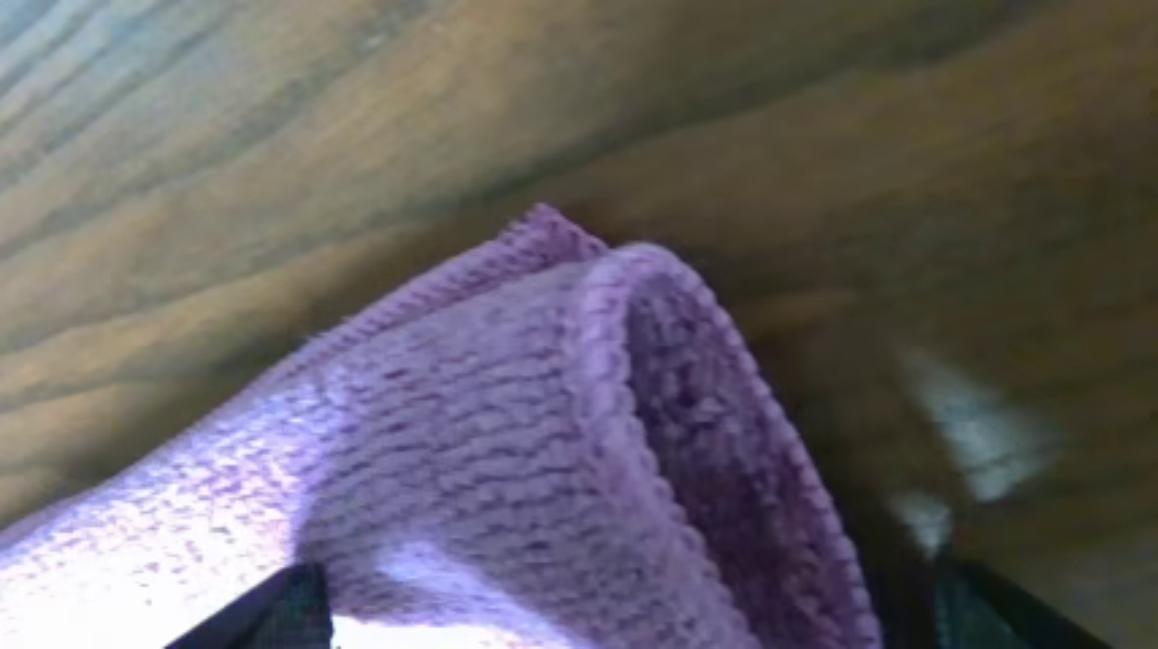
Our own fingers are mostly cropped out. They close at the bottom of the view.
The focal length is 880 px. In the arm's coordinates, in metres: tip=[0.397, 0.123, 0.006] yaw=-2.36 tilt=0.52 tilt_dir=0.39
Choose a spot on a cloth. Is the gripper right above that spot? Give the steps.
Cloth: at (518, 450)
Spot straight below the gripper: (620, 632)
Error right in the image ~ -0.004 m
Error up in the image ~ 0.024 m
Image right, in the arm's axes = (cos(yaw), sin(yaw)) = (cos(-2.36), sin(-2.36)) = (-0.710, -0.704)
Image up, in the arm's axes = (-sin(yaw), cos(yaw)) = (0.704, -0.710)
Move = error right * image right + error up * image up = -0.004 * (-0.710, -0.704) + 0.024 * (0.704, -0.710) = (0.020, -0.014) m
Goal = tip + move = (0.397, 0.123) + (0.020, -0.014) = (0.417, 0.109) m
Length of the move = sqrt(0.020**2 + (-0.014)**2) = 0.024 m
Lined up (within 0.02 m)? 0.024 >= 0.02, so no
